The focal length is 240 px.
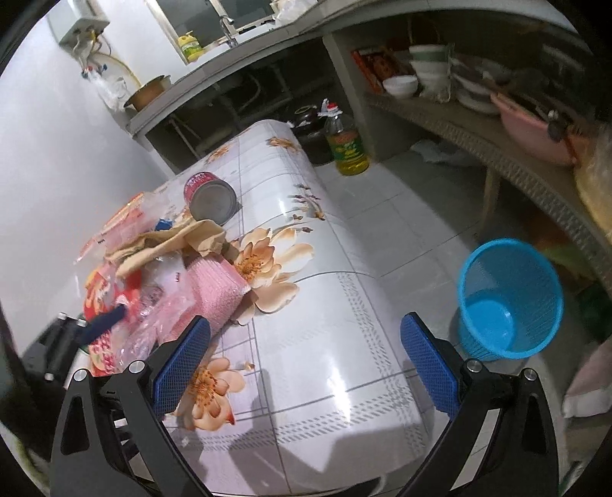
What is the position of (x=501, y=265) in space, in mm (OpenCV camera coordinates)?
(462, 30, 404)

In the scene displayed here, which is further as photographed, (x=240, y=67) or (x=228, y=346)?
(x=240, y=67)

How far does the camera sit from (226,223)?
1.009 ft

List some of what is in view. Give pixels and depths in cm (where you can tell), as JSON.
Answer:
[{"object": "red tin can", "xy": [210, 199], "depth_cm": 28.3}, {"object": "shelf", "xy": [459, 115], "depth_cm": 44.2}, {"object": "flowered table", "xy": [325, 306], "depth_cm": 17.2}, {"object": "oil bottle", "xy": [346, 145], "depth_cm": 95.5}, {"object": "blue mesh wastebasket", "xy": [509, 302]}]

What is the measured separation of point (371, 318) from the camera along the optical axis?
0.547ft

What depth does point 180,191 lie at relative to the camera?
1.688ft

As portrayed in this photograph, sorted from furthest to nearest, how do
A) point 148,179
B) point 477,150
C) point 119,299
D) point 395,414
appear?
point 148,179 > point 477,150 > point 119,299 > point 395,414

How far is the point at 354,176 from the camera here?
1062 millimetres

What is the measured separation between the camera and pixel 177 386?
7.0 centimetres

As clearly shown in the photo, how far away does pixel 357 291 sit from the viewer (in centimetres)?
18.4

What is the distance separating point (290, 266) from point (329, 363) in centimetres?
9.3

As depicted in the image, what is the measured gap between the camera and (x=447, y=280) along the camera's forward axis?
0.590 meters

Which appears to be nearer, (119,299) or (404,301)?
(119,299)

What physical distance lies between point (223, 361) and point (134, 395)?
0.135 m

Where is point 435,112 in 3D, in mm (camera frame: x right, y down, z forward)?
(368, -388, 490)

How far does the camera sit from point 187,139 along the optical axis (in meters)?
1.324

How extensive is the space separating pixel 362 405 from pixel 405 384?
3.5cm

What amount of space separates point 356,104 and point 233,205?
858mm
